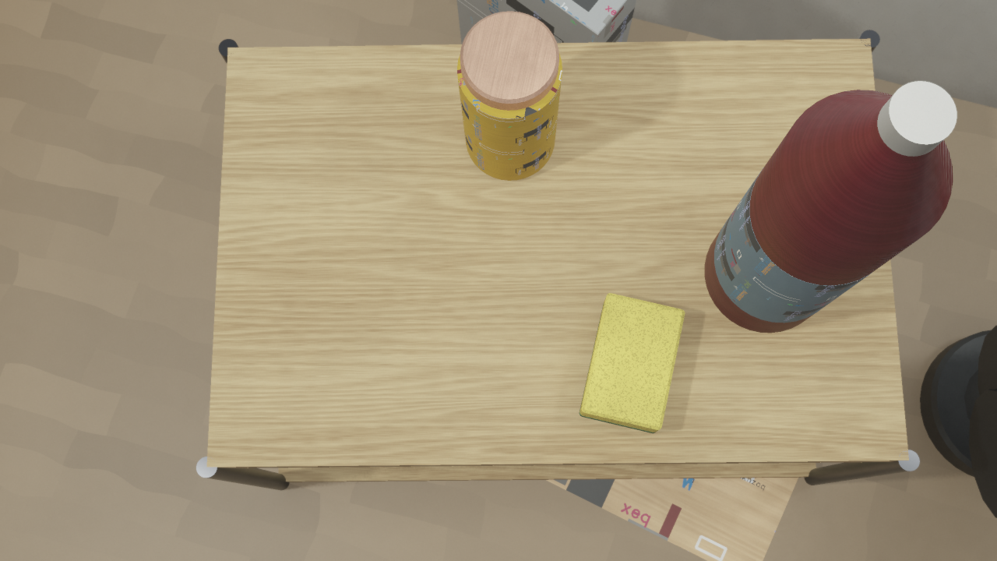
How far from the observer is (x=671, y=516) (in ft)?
3.260

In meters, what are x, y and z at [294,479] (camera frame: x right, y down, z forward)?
(-0.186, 0.182, 0.991)

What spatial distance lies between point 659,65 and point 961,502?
504 mm

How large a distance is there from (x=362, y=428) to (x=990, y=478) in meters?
0.506

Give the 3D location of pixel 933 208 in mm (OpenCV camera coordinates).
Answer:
(217, -36, 540)

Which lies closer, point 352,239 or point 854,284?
point 854,284

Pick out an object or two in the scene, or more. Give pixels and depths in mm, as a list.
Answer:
- sponge (632, 363): 742 mm
- bottle (833, 204): 536 mm

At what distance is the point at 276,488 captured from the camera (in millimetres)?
968

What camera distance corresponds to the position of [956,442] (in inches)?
38.23

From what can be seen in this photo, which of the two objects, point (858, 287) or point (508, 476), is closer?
point (858, 287)

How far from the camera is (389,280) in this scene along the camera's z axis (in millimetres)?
789

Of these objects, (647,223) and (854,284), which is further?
(647,223)

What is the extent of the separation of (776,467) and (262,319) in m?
0.491

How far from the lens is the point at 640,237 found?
2.603 ft

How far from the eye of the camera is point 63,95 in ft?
3.592

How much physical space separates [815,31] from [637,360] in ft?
3.183

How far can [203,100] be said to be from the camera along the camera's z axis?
109.2 centimetres

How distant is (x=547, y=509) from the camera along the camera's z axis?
99.7 cm
